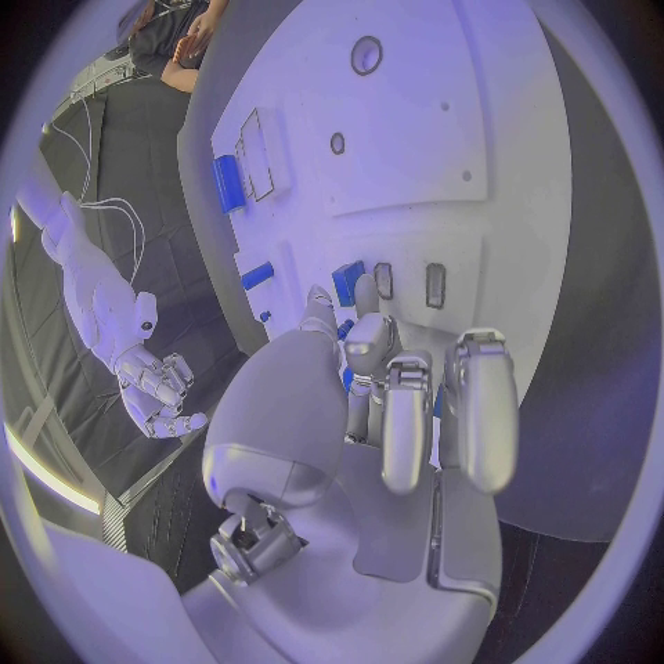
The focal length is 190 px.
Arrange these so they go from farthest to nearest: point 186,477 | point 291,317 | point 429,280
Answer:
point 186,477 → point 291,317 → point 429,280

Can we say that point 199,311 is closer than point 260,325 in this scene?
No

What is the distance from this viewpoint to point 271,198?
17.8cm

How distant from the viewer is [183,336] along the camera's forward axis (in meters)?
0.910

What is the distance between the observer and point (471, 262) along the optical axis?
0.086 metres

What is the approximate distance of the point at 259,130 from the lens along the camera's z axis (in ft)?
0.403

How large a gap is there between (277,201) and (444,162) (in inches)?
6.35

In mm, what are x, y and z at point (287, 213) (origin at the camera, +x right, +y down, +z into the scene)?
(-49, -98, 173)

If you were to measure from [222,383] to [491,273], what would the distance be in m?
1.548

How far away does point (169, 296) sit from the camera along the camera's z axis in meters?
0.782

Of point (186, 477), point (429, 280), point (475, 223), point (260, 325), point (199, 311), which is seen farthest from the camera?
point (199, 311)

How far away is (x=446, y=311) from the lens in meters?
0.108

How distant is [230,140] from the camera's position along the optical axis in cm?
17.7

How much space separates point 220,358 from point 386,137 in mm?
1435

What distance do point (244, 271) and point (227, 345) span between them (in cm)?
115.8

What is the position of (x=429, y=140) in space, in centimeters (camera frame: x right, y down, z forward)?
(4.8, -7.9, 7.0)

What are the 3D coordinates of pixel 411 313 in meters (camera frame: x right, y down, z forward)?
(0.054, -0.012, 0.127)

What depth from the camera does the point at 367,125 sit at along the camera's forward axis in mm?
85

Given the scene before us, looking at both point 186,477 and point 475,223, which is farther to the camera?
point 186,477

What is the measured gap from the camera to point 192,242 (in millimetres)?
825

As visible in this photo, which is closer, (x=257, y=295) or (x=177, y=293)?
(x=257, y=295)

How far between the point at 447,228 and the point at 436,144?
0.125 feet

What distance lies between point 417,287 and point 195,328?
4.136ft
